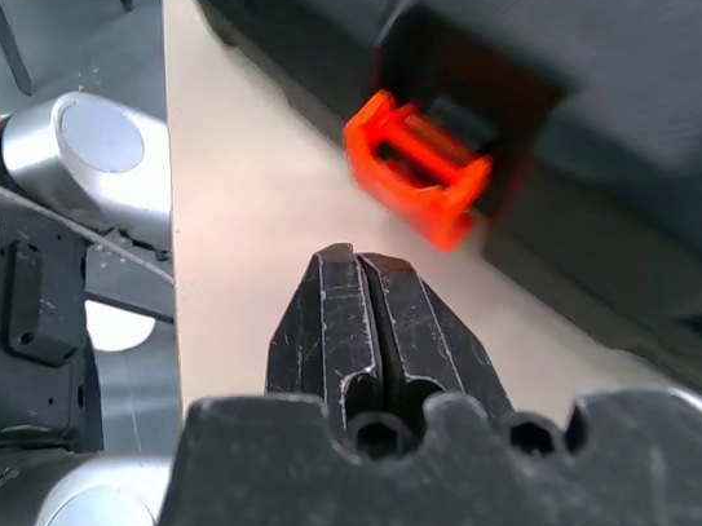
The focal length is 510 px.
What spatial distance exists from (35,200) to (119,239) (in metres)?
0.062

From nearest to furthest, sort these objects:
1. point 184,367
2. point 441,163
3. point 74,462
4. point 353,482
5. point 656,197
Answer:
point 353,482 < point 656,197 < point 441,163 < point 184,367 < point 74,462

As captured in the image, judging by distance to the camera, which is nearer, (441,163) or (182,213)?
(441,163)

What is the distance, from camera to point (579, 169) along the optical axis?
3.65 inches

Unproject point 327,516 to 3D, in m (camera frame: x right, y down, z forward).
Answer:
(-0.002, 0.020, 0.040)

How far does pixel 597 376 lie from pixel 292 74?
0.116 meters

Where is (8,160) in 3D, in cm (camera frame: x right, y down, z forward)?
(-21.4, -6.4, 30.6)

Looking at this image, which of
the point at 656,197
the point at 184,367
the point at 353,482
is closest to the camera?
the point at 353,482

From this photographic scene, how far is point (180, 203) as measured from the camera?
16.2cm

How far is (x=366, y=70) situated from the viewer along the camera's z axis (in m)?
0.118

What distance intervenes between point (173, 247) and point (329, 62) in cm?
7.3

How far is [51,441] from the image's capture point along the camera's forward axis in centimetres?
26.3

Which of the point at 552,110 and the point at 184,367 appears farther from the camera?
the point at 184,367

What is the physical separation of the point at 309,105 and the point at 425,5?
0.058m

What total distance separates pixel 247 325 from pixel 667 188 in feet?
0.343

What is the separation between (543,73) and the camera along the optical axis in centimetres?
9.5

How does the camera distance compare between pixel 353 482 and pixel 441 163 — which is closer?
pixel 353 482

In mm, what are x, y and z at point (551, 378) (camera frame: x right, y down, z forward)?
(51, 29, 136)

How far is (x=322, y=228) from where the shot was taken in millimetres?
156

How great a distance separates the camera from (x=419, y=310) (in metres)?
0.076

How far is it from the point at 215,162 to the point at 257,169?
0.015 meters

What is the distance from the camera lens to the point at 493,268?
0.483 feet

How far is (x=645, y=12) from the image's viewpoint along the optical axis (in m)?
0.099
